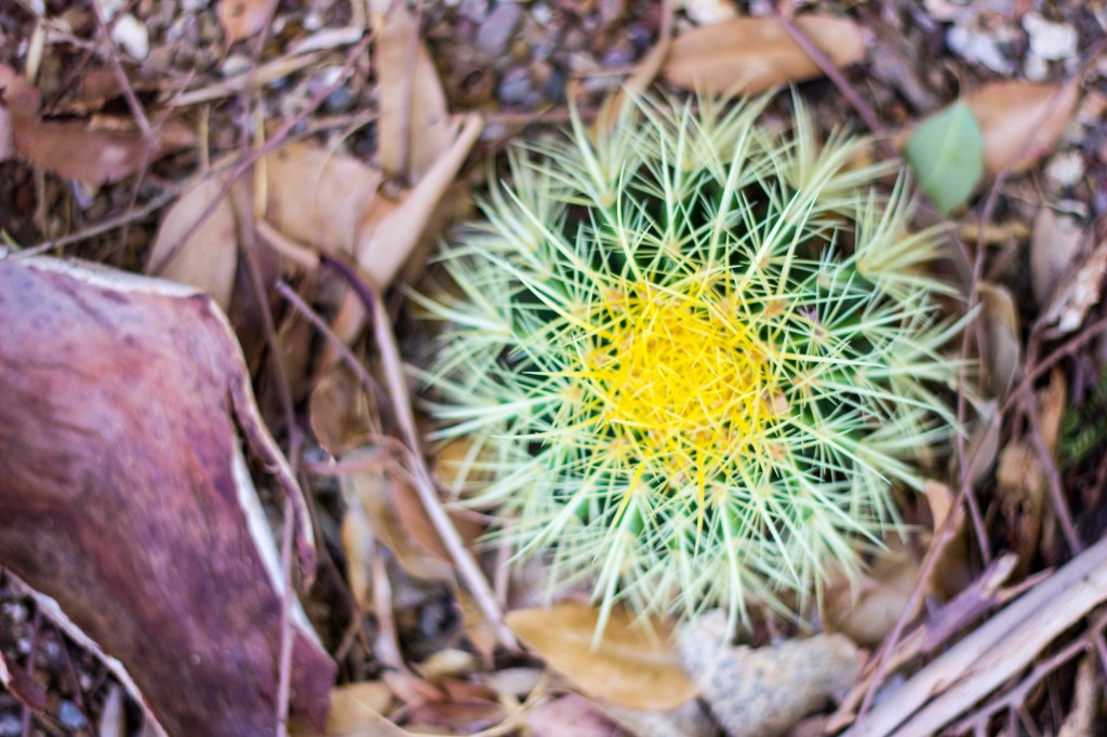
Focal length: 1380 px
1. How much distance separates the camera from the tan leaf at (401, 225)?
53.8 cm
2. I'd like to know the distance between the reddish brown leaf at (757, 53) and the tan leaf at (401, 225).
15.7 cm
3. Which sits closer to the camera, the bare stick at (418, 463) or the yellow cactus center at (677, 383), in this frame?
the yellow cactus center
4. Checking: how far is the yellow cactus center at (677, 383) from the bare stick at (418, 463)?
14.4 cm
5. Is pixel (364, 537) in excess of 20 cm from the lens?
yes
6. In this picture, how far from the camera is the reddish brown leaf at (757, 53)?
54.8 cm
